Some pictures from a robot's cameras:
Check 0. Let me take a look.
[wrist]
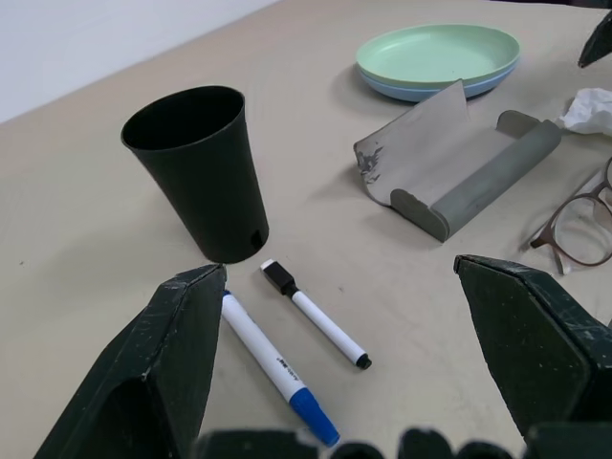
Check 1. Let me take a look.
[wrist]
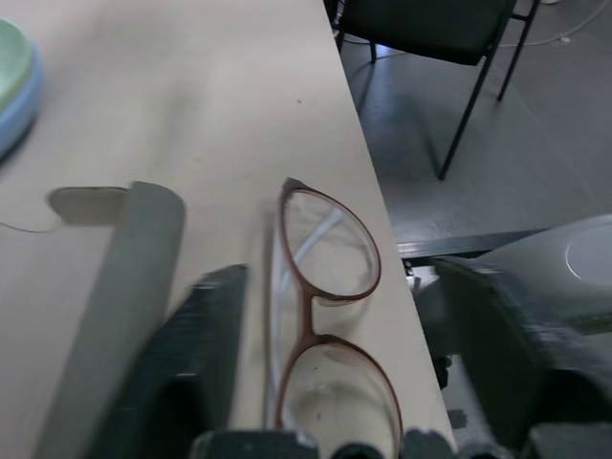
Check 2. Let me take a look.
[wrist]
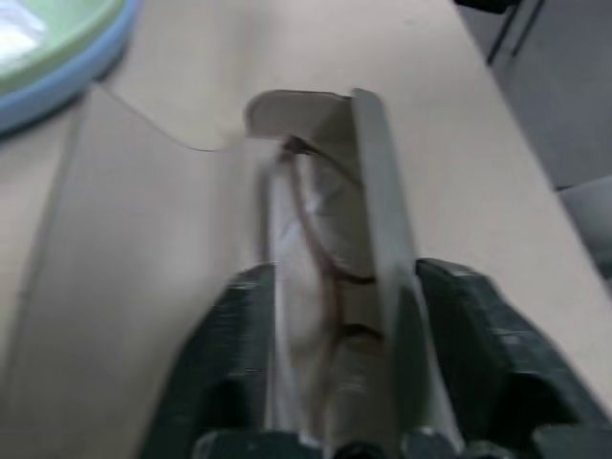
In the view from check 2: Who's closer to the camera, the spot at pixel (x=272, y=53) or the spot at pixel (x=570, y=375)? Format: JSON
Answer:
{"result": "spot at pixel (x=570, y=375)"}
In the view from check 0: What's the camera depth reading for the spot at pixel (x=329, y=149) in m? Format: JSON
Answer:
{"result_m": 0.371}
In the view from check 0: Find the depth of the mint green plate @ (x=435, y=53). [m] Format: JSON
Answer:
{"result_m": 0.486}
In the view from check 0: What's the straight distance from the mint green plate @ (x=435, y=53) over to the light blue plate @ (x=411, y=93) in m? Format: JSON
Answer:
{"result_m": 0.128}
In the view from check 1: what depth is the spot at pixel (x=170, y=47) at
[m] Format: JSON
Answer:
{"result_m": 0.257}
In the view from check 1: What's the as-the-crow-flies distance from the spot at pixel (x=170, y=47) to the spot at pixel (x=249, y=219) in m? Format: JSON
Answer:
{"result_m": 0.162}
